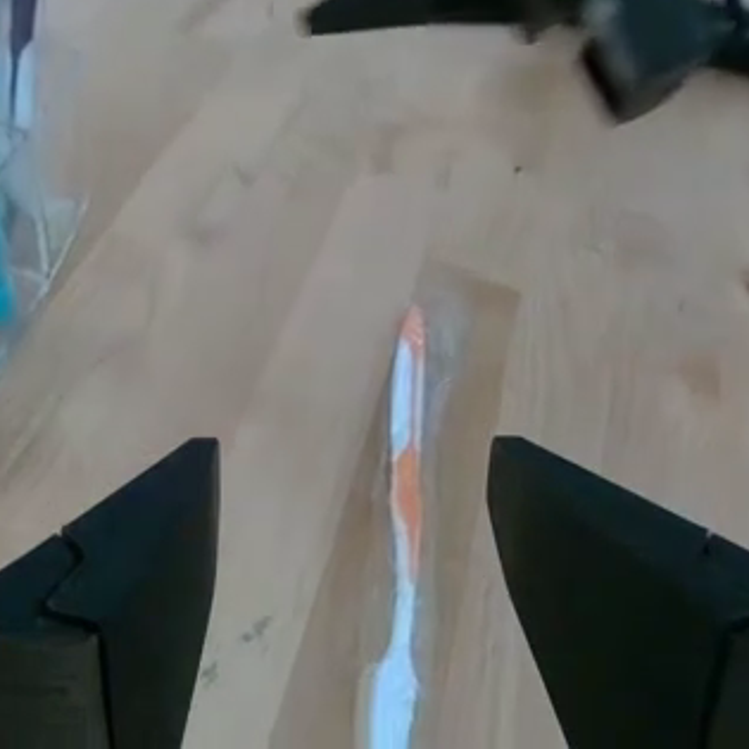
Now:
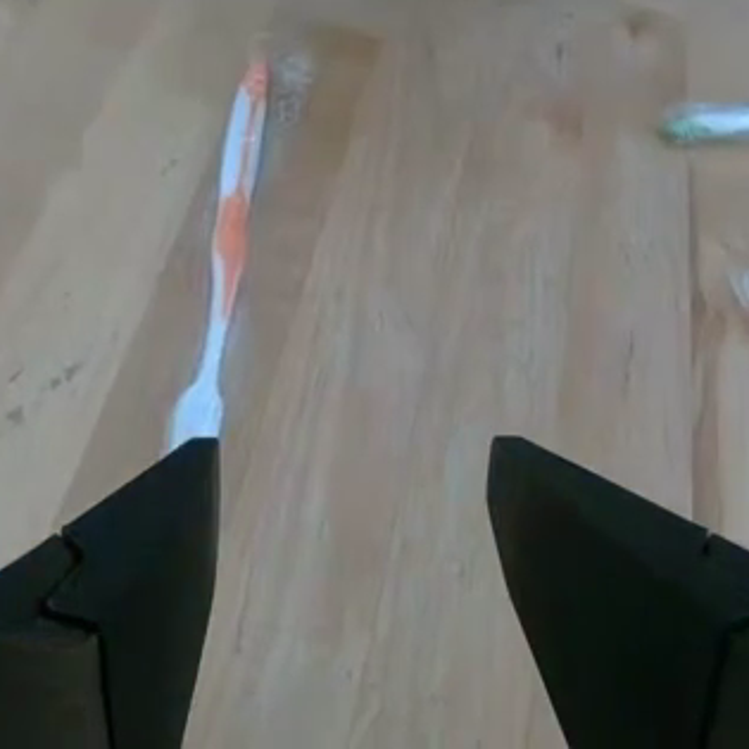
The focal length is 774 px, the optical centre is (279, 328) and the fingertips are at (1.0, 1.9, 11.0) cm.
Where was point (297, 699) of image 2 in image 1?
out of view
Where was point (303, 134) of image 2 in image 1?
[459, 386]
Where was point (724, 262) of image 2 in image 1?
out of view
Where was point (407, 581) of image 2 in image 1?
out of view
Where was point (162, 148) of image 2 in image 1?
[333, 395]
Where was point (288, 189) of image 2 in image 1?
[450, 444]
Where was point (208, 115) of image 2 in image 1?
[370, 363]
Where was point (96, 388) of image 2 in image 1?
[285, 645]
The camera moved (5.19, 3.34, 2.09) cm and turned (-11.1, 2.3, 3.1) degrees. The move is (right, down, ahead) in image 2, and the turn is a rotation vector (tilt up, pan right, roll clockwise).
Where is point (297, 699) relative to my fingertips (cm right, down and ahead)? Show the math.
Same point in image 1: out of view, so can't triangulate
Estimated depth ≈ 20.1 cm
Right of the camera = (x − centre x) × depth ÷ focal length = (297 − 279) × 20.1 ÷ 774 = 0.5 cm
Down from the camera = (y − centre y) × depth ÷ focal length = (699 − 328) × 20.1 ÷ 774 = 9.6 cm
Offset = (right, down, depth) − fingertips = (0.5, 9.6, 20.1) − (1.0, 1.9, 11.0) = (-0.5, 7.7, 9.1) cm
Between the fingers? no
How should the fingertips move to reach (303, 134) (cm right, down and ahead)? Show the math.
Same point in image 1: (459, 386)
Lens distortion: small
Corrected for the turn = (459, 386) rotated by (11.1, -2.3, -3.1) degrees = (426, 227)
Parallax in x = 426 − 303 = 123 px
Pixels from centre = 426 − 279 = 147 px
Depth = (focal length × move right − pixels from centre × move ahead) ÷ parallax = (774 × 5.19 − 147 × 2.09) ÷ 123 = (4017.06 − 307.23) ÷ 123 = 3709.83 ÷ 123 = 30.2 cm
Right of the camera = (x − centre x) × depth ÷ focal length = (303 − 279) × 30.2 ÷ 774 = 0.9 cm
Down from the camera = (y − centre y) × depth ÷ focal length = (134 − 328) × 30.2 ÷ 774 = -7.6 cm
Offset = (right, down, depth) − fingertips = (0.9, -7.6, 30.2) − (1.0, 1.9, 11.0) = (-0.1, -9.5, 19.2) cm
Between the fingers? no
